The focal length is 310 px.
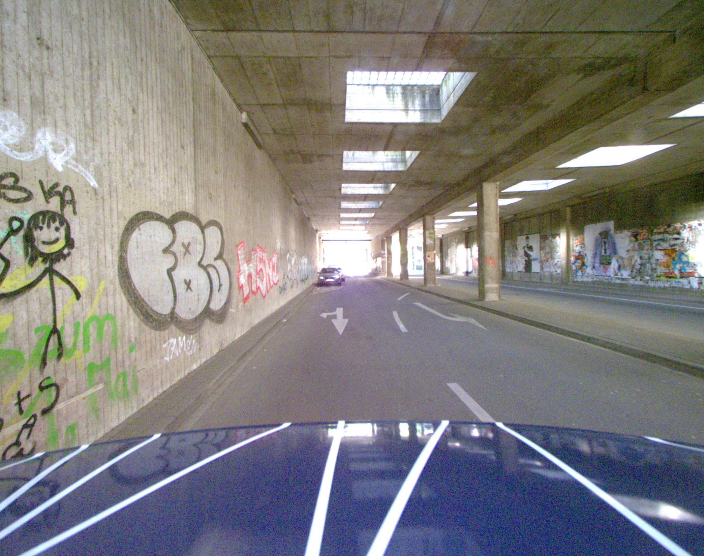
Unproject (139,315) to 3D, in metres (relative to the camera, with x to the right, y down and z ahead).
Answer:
(-2.28, 0.40, 3.22)

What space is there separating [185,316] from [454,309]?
28.3ft

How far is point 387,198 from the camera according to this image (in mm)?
15331

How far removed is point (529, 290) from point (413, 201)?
25.9ft

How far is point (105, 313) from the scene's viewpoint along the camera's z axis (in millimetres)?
2722

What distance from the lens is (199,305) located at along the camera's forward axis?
4.57 meters

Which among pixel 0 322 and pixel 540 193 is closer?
pixel 0 322

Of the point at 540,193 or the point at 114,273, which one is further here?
the point at 540,193

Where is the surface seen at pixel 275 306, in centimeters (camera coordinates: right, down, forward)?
(-257, 93, 1013)

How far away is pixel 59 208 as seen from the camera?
2.27 meters

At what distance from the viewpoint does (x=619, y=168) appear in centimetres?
1135

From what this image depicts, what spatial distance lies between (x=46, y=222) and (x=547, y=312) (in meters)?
10.5

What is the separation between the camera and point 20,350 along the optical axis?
6.49 feet

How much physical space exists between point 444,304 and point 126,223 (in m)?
10.7

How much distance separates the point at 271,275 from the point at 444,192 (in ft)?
29.4

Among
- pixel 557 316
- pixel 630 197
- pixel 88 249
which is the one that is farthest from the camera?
pixel 630 197

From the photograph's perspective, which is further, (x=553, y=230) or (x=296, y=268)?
(x=553, y=230)

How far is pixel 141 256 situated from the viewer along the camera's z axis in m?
3.23

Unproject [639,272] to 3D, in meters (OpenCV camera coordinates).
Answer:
(12.73, -0.29, 14.15)

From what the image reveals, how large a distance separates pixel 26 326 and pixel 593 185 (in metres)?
18.4

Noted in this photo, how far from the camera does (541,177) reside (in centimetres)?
1213

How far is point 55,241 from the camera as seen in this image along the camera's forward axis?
2.24 meters

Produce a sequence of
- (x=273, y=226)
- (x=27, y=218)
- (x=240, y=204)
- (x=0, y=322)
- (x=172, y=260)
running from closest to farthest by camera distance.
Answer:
(x=0, y=322), (x=27, y=218), (x=172, y=260), (x=240, y=204), (x=273, y=226)
